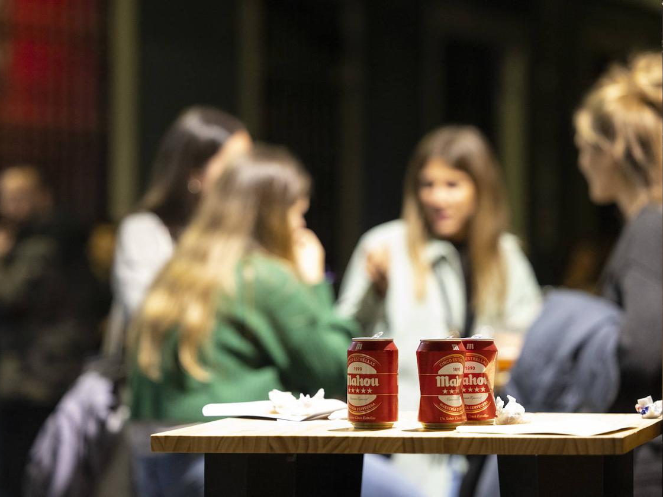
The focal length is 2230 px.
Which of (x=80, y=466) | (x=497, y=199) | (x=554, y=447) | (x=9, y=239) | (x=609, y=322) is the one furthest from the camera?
(x=9, y=239)

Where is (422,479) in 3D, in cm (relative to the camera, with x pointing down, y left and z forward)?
(86, -34, 828)

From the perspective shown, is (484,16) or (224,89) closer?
(224,89)

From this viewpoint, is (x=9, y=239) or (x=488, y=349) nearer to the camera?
(x=488, y=349)

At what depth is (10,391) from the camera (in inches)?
429

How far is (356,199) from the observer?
18.6 metres

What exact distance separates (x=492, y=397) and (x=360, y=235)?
14.4 metres

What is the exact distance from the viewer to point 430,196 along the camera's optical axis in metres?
8.92

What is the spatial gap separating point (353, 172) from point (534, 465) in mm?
14846

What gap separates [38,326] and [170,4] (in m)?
5.03

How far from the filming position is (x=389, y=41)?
1892cm

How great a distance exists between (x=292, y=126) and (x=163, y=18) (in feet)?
8.60

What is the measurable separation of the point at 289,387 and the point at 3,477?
4198 mm

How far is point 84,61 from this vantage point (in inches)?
600

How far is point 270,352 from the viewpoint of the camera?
6.50 m

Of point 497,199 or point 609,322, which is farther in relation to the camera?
point 497,199

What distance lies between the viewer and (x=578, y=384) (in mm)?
6352

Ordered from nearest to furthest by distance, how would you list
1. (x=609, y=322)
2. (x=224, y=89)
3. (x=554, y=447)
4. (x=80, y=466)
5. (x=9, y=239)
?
(x=554, y=447) → (x=609, y=322) → (x=80, y=466) → (x=9, y=239) → (x=224, y=89)

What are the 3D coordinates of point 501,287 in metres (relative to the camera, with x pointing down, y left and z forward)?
(0.16, -0.68, 8.89)

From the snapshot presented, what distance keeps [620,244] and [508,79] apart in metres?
16.2

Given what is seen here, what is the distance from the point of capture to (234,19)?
16.6 metres

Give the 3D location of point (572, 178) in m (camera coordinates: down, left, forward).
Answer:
(-0.73, -2.50, 23.17)

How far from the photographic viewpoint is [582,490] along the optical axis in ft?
12.4
